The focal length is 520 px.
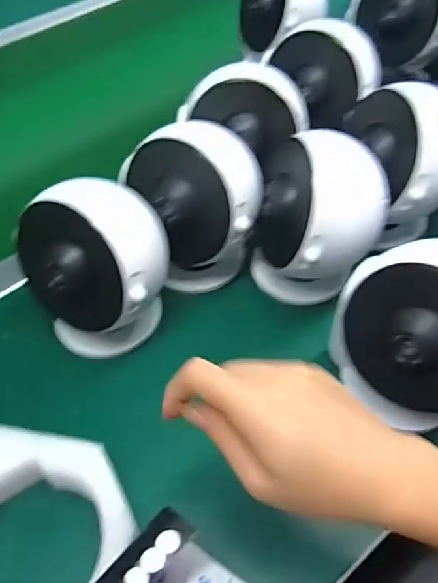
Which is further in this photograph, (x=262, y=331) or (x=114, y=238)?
(x=262, y=331)

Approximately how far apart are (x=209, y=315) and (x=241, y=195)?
0.377 ft

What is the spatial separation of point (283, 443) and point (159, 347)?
227mm

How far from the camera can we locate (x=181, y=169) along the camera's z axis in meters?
0.391

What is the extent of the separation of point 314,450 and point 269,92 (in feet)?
1.062

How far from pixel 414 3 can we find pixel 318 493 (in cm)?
54.4

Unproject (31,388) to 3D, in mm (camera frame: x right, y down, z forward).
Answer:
(-149, 78, 402)

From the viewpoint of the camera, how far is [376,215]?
394 mm

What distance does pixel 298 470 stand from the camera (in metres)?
0.216

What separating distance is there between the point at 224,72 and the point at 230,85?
14mm

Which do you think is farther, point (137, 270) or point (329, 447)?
point (137, 270)

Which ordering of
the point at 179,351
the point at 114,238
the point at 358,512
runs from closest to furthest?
the point at 358,512
the point at 114,238
the point at 179,351

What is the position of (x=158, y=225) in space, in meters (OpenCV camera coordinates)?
(-0.043, -0.047, 0.379)

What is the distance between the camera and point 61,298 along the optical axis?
36.2cm

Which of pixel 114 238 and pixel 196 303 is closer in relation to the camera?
pixel 114 238

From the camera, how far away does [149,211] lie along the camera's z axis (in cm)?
37.4

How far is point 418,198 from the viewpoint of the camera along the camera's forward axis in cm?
40.9

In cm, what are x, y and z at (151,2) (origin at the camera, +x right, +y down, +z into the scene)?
(-11.9, -50.5, 96.2)

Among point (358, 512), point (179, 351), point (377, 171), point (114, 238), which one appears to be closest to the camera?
point (358, 512)

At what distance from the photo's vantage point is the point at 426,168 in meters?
0.402

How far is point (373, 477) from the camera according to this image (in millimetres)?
216

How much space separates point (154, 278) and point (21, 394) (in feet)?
0.483

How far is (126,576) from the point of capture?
0.224 metres
